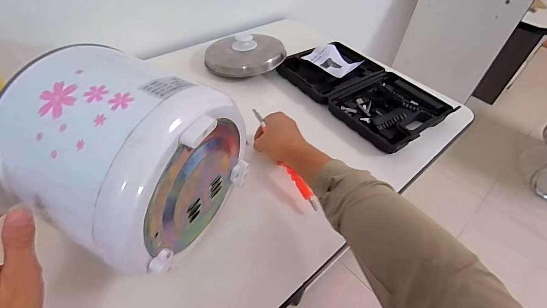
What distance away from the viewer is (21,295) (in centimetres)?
23.6

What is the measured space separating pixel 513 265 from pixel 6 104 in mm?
2231

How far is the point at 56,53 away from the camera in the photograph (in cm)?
29.0

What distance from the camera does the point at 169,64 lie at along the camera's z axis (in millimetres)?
673

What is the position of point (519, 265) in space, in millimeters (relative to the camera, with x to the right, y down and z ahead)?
(1364, 616, 1660)

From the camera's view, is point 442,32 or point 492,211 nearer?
point 442,32

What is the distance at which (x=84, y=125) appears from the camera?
0.244 metres

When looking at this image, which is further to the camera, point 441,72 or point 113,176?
point 441,72

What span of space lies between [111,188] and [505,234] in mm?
2069

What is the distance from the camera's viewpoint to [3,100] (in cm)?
26.6

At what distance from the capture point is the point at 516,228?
5.325 feet

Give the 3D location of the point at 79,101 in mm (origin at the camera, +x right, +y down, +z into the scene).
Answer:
(-166, -45, 256)

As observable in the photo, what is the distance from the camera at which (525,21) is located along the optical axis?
1229 millimetres

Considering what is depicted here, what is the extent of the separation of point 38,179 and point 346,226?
29.2cm

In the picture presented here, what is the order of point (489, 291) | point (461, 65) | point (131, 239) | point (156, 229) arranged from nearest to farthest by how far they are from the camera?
point (489, 291) < point (131, 239) < point (156, 229) < point (461, 65)

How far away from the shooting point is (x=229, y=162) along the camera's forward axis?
1.192ft

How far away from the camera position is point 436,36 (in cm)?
143.2

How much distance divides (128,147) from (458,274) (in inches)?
10.68

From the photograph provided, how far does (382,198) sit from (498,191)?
5.939 feet

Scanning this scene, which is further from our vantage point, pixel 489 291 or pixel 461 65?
pixel 461 65

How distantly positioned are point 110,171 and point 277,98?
17.67 inches

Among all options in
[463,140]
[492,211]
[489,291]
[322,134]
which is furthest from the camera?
[463,140]

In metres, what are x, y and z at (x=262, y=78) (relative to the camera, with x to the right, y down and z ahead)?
(-0.025, -0.175, 0.697)
